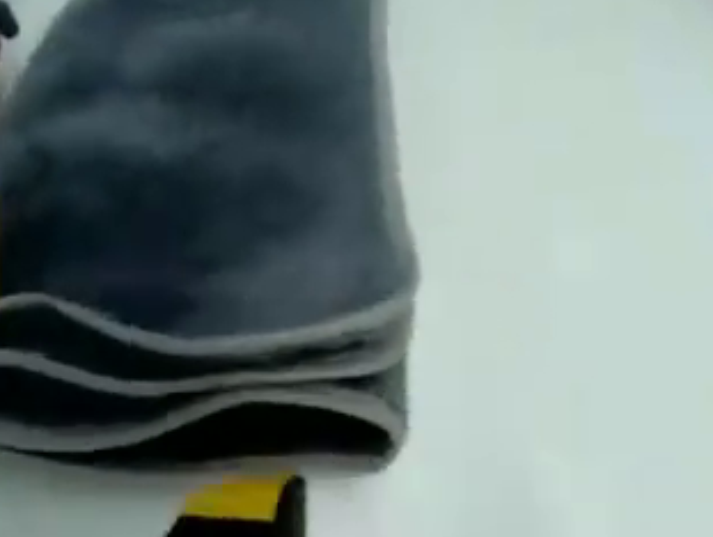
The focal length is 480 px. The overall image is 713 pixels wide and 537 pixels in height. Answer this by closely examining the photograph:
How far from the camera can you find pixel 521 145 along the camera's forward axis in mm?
249

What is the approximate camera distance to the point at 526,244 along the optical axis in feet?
0.714

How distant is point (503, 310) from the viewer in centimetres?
19.8

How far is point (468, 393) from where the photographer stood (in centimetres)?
17.8

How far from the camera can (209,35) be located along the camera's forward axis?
0.197 meters

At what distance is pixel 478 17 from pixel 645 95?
0.489 ft

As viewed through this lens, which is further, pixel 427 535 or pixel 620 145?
pixel 620 145

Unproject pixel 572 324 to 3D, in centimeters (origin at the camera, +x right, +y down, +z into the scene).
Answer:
(9.6, 2.6, 20.2)

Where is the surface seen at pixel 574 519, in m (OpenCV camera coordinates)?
(0.078, 0.100, 0.159)

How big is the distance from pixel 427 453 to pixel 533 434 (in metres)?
0.045

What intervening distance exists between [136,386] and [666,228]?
0.281m

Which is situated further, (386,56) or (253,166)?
(386,56)

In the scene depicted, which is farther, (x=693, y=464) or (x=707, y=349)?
(x=707, y=349)

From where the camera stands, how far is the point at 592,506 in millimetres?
162

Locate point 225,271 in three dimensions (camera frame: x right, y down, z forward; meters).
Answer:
(-0.038, 0.001, 0.136)

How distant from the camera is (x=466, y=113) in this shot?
0.250 meters

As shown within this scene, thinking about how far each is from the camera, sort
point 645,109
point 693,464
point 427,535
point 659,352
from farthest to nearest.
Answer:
point 645,109 > point 659,352 > point 693,464 > point 427,535

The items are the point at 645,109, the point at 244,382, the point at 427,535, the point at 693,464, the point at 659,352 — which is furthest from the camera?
the point at 645,109

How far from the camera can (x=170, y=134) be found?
165mm

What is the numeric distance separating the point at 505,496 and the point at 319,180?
0.131 metres

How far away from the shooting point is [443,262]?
0.203 meters

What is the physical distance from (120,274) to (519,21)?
1.039 ft

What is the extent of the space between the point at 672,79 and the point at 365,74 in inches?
12.87
